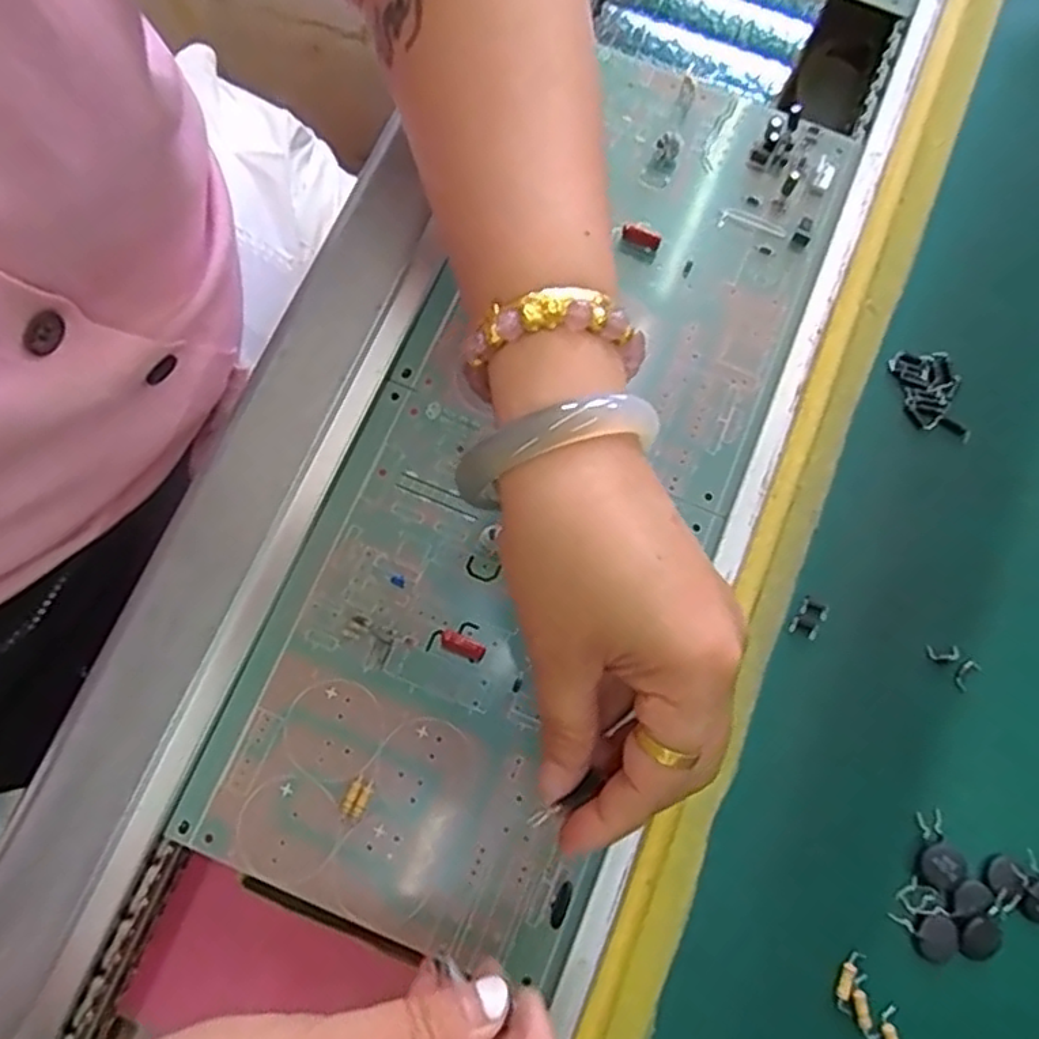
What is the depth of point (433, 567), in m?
0.309
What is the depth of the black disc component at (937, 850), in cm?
27.3
